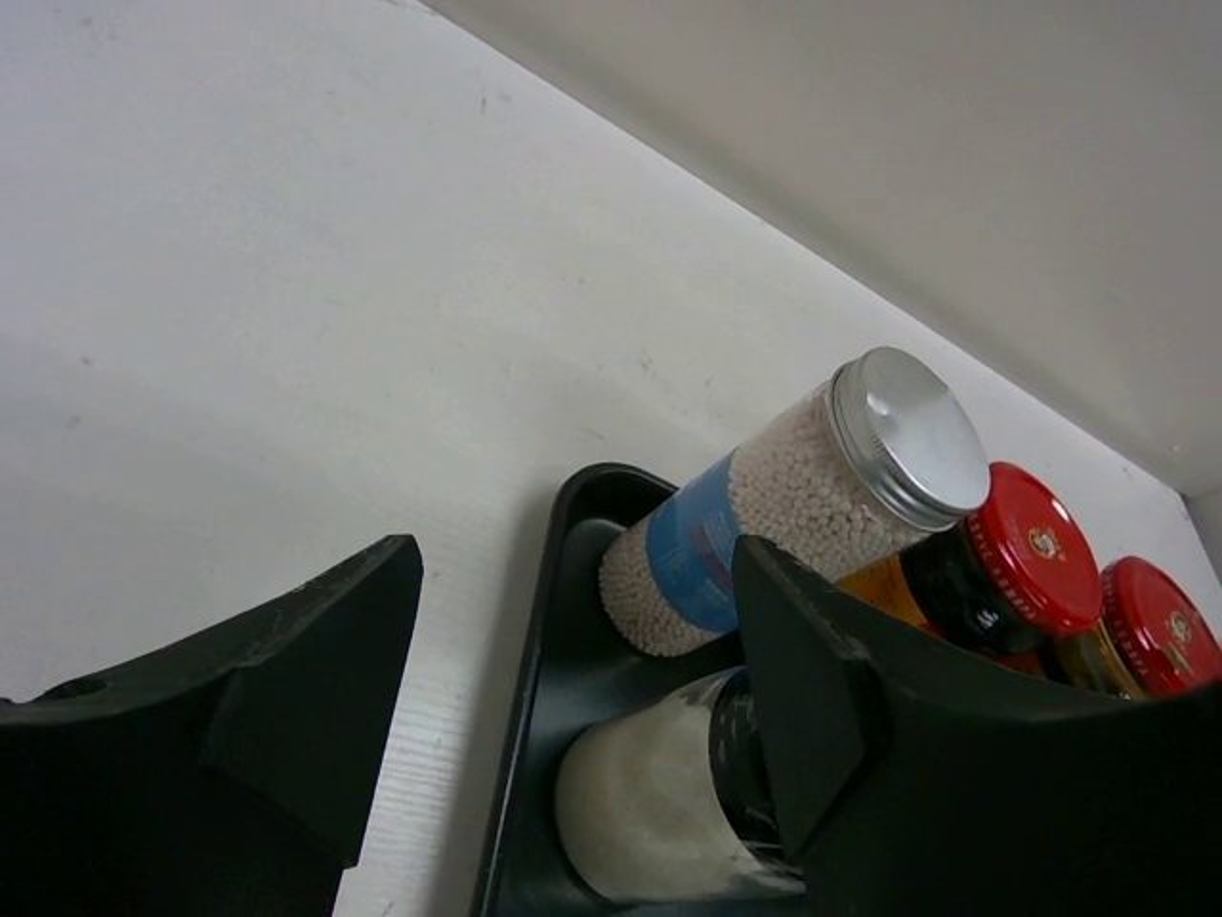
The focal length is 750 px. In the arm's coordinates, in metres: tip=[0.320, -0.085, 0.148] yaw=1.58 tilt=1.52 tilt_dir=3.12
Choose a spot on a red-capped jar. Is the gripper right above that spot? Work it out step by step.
Red-capped jar: pixel (1007, 581)
Going straight down, the gripper lands at: (361, 728)
Offset right in the image ≈ 0.167 m
Offset up in the image ≈ 0.041 m
Image right, in the arm's axes = (cos(yaw), sin(yaw)) = (cos(1.58), sin(1.58)) = (-0.009, 1.000)
Image up, in the arm's axes = (-sin(yaw), cos(yaw)) = (-1.000, -0.009)
Move = offset right × image right + offset up × image up = 0.167 × (-0.009, 1.000) + 0.041 × (-1.000, -0.009) = (-0.043, 0.167) m
Target = tip + move = (0.320, -0.085) + (-0.043, 0.167) = (0.277, 0.082) m
Distance to move = √((-0.043)² + 0.167²) = 0.172 m
Lined up (within 0.02 m)? 0.172 ≥ 0.02, so no
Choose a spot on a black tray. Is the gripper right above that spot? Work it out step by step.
Black tray: pixel (583, 677)
Going straight down, the gripper lands at: (361, 728)
Offset right in the image ≈ 0.082 m
Offset up in the image ≈ 0.033 m
Image right, in the arm's axes = (cos(yaw), sin(yaw)) = (cos(1.58), sin(1.58)) = (-0.009, 1.000)
Image up, in the arm's axes = (-sin(yaw), cos(yaw)) = (-1.000, -0.009)
Move = offset right × image right + offset up × image up = 0.082 × (-0.009, 1.000) + 0.033 × (-1.000, -0.009) = (-0.034, 0.082) m
Target = tip + move = (0.320, -0.085) + (-0.034, 0.082) = (0.286, -0.003) m
Distance to move = √((-0.034)² + 0.082²) = 0.089 m
Lined up (within 0.02 m)? 0.089 ≥ 0.02, so no
